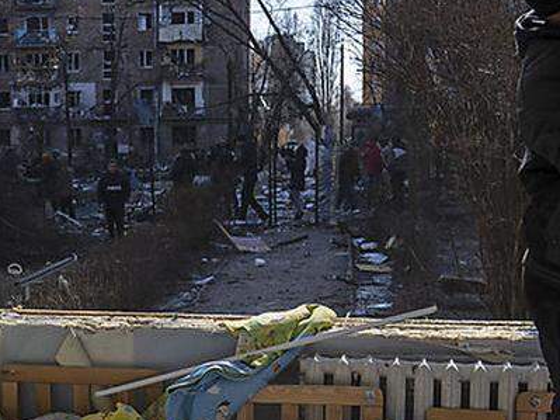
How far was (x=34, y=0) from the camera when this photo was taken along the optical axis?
3849 cm

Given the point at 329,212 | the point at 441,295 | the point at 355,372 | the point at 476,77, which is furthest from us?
the point at 329,212

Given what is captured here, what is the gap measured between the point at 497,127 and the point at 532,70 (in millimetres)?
6413

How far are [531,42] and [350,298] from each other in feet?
31.2

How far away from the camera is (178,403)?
4435 mm

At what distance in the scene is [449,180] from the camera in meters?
10.7

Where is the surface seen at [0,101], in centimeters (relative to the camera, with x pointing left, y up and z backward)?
(812, 315, -3260)

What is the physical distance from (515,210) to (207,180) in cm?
1259

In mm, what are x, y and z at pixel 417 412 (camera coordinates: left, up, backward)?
(-521, -777, -4434)

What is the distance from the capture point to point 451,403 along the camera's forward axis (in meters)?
4.43

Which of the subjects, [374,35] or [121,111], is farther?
[121,111]

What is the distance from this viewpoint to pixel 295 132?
49784 mm

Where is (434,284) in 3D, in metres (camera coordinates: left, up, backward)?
(-1.46, -0.72, -11.18)

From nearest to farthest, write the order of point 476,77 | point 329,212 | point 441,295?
1. point 476,77
2. point 441,295
3. point 329,212

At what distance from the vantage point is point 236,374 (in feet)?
14.6

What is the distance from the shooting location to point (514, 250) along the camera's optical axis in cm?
863

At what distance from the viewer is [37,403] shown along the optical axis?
482cm

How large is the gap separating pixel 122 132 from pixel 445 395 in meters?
36.7

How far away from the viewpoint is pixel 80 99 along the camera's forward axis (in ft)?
135

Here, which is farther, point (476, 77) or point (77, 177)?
point (77, 177)

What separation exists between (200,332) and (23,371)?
2.61 ft

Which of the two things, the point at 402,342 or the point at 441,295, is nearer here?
the point at 402,342

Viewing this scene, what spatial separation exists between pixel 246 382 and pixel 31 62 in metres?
31.6
